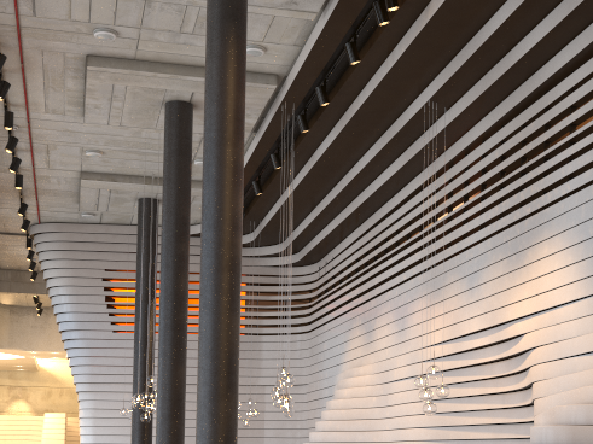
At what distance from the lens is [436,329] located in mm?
13949

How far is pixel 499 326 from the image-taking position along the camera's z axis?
39.4 feet

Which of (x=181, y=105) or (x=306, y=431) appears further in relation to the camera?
(x=306, y=431)

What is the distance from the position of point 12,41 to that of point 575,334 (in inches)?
291

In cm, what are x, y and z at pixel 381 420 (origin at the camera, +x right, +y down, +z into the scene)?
(129, 301, 1598)

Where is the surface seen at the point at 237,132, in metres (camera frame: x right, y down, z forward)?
(-0.53, -0.80, 9.91)

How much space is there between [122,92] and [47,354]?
2226 centimetres

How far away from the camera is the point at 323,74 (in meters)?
13.6

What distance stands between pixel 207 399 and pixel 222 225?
1.57 meters

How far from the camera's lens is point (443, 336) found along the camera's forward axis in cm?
1365

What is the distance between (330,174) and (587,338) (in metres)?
7.68

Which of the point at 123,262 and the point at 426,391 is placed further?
the point at 123,262

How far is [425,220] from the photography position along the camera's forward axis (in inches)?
591

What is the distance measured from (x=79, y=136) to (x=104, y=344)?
6694 mm

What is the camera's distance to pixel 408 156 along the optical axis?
1472 centimetres

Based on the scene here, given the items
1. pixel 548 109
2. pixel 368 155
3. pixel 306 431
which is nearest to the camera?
pixel 548 109

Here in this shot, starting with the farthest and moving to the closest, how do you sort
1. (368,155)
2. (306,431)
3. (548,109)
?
1. (306,431)
2. (368,155)
3. (548,109)

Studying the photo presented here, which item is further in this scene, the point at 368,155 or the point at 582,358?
the point at 368,155

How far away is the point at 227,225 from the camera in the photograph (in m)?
9.68

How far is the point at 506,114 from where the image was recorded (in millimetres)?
12233

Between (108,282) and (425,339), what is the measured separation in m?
9.71

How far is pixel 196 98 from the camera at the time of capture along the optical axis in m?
14.4

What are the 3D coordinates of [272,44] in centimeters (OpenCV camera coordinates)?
(-27, -204, 1290)
